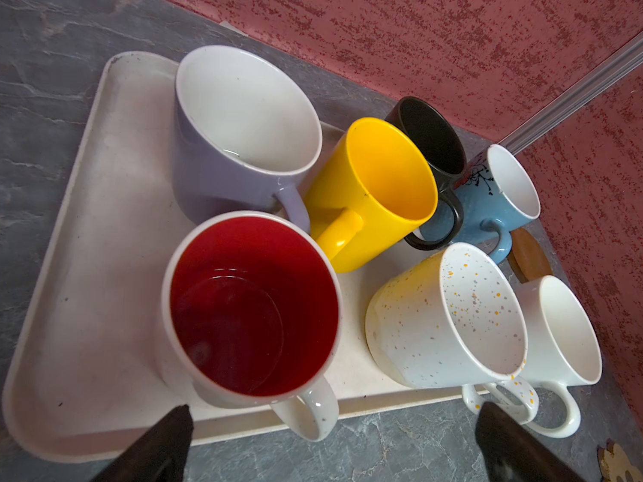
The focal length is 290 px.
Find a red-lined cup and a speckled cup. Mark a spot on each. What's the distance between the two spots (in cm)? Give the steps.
Red-lined cup: at (250, 293), depth ≈ 20.4 cm
Speckled cup: at (447, 336), depth ≈ 17.5 cm
Gap in the image plane ≈ 12.9 cm
Depth gap = 20.4 − 17.5 = 2.9 cm
Straight-line distance = √(gap in the image plane² + depth gap²) = √(12.9² + 2.9²) = 13.2 cm
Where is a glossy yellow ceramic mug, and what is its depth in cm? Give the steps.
Position in the image: (370, 199)
Opposite edges: (335, 148), (398, 240)
Apparent size = √((398 − 335)² + (240 − 148)²) = 112 px
True size ≈ 7.1 cm
Distance from the camera = focal length × true size ÷ apparent size = 290 × 7.1 ÷ 112 = 18.4 cm
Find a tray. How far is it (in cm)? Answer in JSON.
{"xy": [87, 393], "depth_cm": 15.0}
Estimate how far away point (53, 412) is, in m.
0.141
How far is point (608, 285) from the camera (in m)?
0.545
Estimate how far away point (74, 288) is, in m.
0.163
